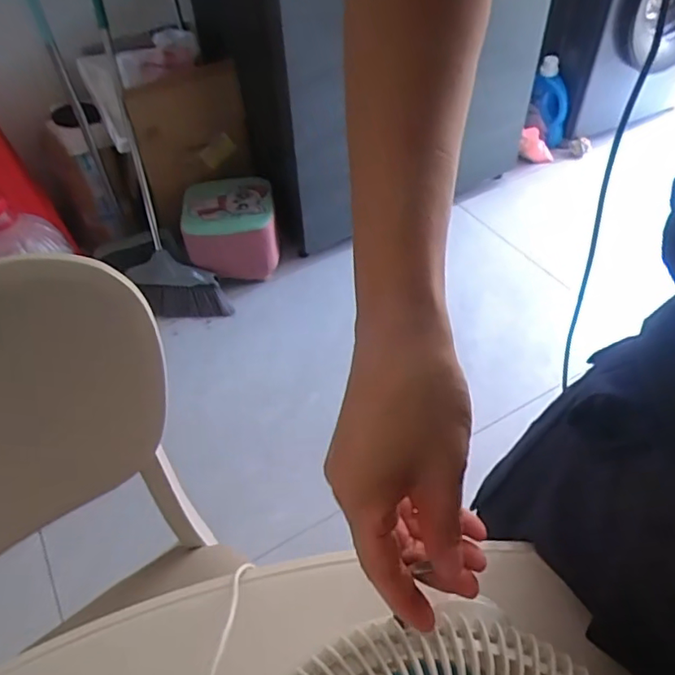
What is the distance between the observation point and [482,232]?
1685 mm

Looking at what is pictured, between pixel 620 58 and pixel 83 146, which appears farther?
pixel 620 58

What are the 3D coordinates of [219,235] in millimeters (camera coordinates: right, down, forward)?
(-316, -274, 1527)

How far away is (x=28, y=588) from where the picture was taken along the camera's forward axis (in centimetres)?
109.2

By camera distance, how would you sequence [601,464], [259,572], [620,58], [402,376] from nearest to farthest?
[402,376] → [601,464] → [259,572] → [620,58]

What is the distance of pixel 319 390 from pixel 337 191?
1.833 ft

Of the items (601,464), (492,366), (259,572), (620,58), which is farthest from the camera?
(620,58)

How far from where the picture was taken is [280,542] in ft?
3.724

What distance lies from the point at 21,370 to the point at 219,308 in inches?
47.03

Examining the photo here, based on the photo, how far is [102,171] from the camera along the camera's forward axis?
1.615m

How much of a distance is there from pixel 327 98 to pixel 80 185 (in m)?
0.758

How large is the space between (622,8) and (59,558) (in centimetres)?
205.3

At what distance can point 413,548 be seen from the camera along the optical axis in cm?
26.3

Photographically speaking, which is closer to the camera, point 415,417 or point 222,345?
point 415,417

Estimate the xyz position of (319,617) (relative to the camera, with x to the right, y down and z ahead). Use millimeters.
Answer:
(-12, 185, 366)

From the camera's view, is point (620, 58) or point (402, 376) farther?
point (620, 58)

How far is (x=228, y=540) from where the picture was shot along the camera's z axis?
111.2 cm

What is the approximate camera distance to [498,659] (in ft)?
0.808

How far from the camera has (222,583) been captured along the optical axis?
15.06 inches

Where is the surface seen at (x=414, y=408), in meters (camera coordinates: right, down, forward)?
(0.032, 0.029, 0.232)

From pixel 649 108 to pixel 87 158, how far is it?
1856mm

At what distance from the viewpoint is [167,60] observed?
4.955 feet

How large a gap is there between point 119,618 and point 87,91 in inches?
62.14
